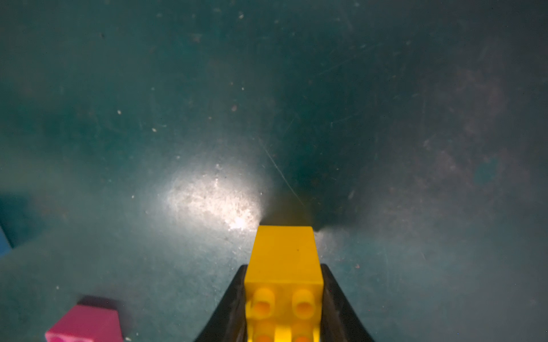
find the forward offset of the pink brick near (x=88, y=323) from the fingertips along the tool axis
-> 0.4 inches
Left/right offset of the yellow brick near (x=284, y=280) with respect to the end effector?
-> Right by 0.1 inches
State whether the pink brick near (x=88, y=323) appears left or right of the gripper.
a. right b. left
-> b. left
How far is the yellow brick near (x=284, y=280) from where the picture was taken?
a. 1.7 inches b. 2.9 inches
-> b. 2.9 inches
